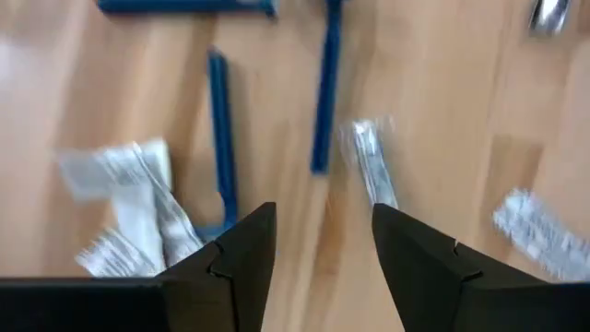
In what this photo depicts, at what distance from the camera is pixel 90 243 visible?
0.599 ft

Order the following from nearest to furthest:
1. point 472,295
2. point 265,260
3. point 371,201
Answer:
point 472,295
point 265,260
point 371,201

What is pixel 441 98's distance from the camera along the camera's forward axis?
0.19 m

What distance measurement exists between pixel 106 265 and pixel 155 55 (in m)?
0.13

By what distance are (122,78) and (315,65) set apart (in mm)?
123

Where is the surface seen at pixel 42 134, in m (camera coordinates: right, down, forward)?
(-0.160, -0.022, 0.186)

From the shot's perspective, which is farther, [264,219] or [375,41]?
[375,41]

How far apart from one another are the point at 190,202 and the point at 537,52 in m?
0.24

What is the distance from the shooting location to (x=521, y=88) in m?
0.19

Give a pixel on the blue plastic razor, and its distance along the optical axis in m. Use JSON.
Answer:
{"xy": [220, 138], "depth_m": 0.177}

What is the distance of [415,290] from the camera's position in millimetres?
73

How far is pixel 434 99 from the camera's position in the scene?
0.609 ft

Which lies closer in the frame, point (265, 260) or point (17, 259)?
point (265, 260)

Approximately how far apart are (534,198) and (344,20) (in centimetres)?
16.2

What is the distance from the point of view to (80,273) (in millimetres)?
182

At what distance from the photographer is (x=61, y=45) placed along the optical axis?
18.9cm

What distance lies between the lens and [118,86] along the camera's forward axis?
0.19 metres

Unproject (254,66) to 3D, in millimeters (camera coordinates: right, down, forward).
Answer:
(-26, -64, 187)
